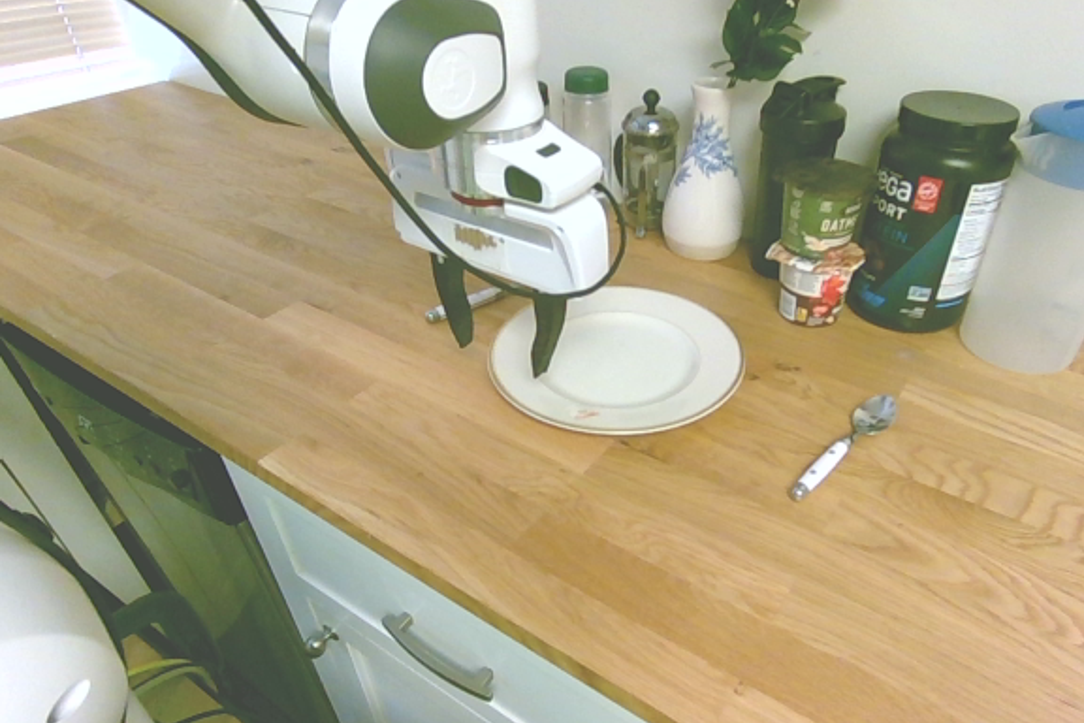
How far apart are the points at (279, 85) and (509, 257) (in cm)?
20.0
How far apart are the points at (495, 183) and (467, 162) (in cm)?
2.4
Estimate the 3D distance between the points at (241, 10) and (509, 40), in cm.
15.5
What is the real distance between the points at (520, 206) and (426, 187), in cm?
10.4
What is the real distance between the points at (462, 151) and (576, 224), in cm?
9.5
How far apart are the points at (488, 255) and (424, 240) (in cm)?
7.0
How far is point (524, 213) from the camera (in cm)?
54.2
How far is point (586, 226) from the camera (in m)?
0.543
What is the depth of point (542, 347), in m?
0.633
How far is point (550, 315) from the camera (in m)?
0.613
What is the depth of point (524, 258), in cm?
57.9
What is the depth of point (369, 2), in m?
0.405
